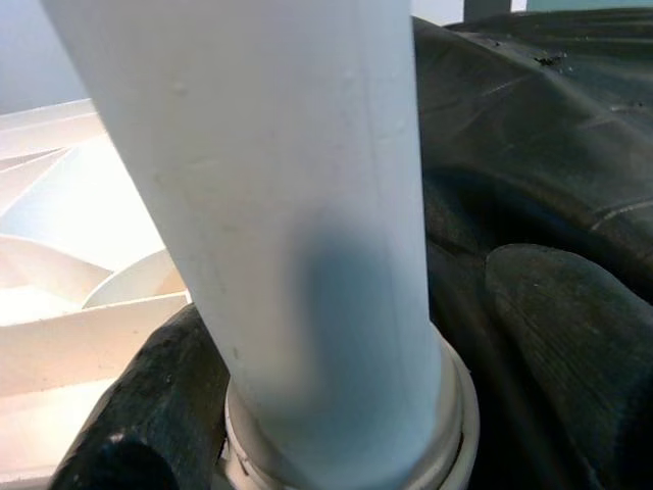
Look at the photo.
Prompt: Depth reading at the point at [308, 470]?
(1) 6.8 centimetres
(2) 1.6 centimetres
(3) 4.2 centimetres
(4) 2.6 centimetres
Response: (1) 6.8 centimetres

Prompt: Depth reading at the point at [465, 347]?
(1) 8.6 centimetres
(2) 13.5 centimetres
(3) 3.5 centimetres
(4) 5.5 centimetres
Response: (1) 8.6 centimetres

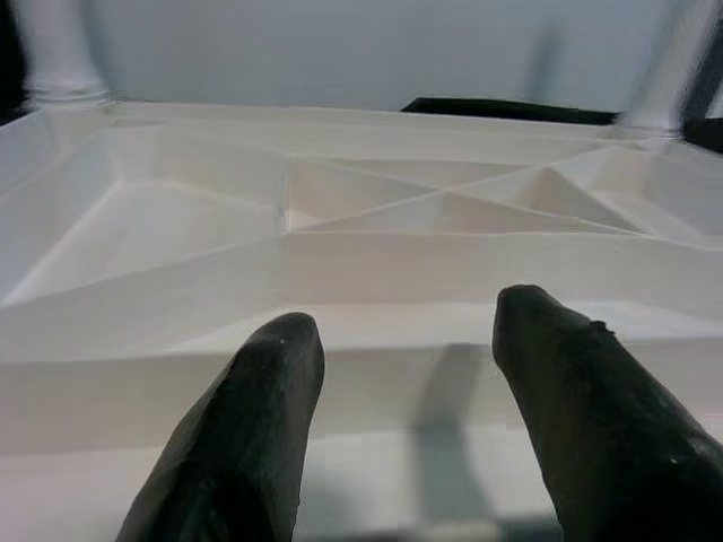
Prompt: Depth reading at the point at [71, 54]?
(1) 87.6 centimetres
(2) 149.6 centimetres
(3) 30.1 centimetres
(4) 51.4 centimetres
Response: (3) 30.1 centimetres

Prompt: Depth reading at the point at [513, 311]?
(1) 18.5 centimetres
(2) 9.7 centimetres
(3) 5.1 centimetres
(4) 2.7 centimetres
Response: (2) 9.7 centimetres

